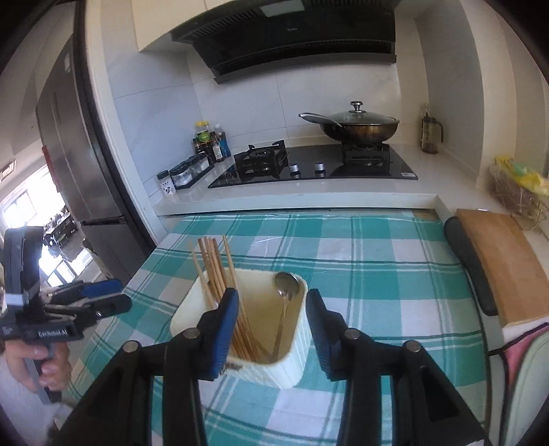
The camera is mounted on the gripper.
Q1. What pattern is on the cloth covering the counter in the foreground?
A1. The cloth has a green and white plaid pattern.

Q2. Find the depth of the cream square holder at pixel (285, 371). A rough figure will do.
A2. ~195mm.

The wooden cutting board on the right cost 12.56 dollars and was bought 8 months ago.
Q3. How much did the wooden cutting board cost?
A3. The wooden cutting board cost 12.56 dollars.

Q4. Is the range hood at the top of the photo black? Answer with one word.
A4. Yes

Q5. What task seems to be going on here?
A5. Sorting utensils into a holder

